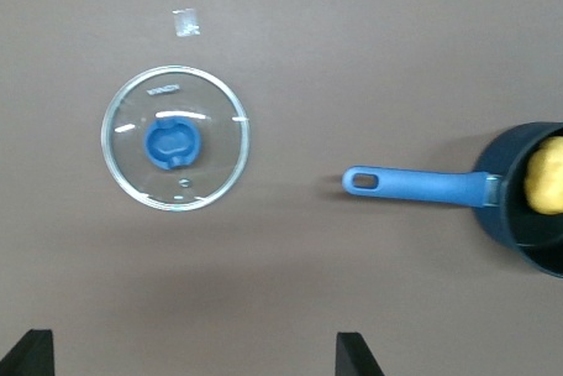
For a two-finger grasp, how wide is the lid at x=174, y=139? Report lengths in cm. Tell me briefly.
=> The true width of the lid at x=174, y=139 is 17.4 cm.
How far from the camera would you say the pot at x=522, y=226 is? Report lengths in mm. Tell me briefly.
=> The pot at x=522, y=226 has a depth from the camera of 574 mm.
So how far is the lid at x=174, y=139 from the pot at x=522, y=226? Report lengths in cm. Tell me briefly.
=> The lid at x=174, y=139 and the pot at x=522, y=226 are 43.1 cm apart.
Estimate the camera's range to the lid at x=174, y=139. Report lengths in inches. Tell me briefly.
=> The depth of the lid at x=174, y=139 is 21.5 in.
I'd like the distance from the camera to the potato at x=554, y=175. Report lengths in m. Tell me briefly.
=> The distance between the lens and the potato at x=554, y=175 is 0.509 m.
